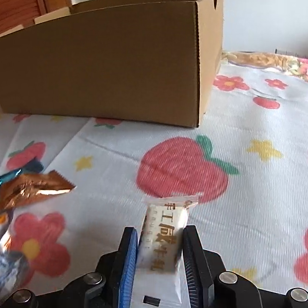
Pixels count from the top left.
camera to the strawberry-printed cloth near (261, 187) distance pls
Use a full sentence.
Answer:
Seen from the camera, the strawberry-printed cloth near (261, 187) lies at a depth of 168 millimetres.
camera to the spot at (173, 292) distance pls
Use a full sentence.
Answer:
Seen from the camera, the spot at (173, 292) lies at a depth of 108 millimetres.
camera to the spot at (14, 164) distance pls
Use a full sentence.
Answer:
Seen from the camera, the spot at (14, 164) lies at a depth of 220 millimetres.
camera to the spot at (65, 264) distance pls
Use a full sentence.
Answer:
Seen from the camera, the spot at (65, 264) lies at a depth of 136 millimetres.
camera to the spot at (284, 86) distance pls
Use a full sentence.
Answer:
Seen from the camera, the spot at (284, 86) lies at a depth of 290 millimetres.
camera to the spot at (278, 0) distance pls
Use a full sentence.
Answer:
Seen from the camera, the spot at (278, 0) lies at a depth of 1306 millimetres.
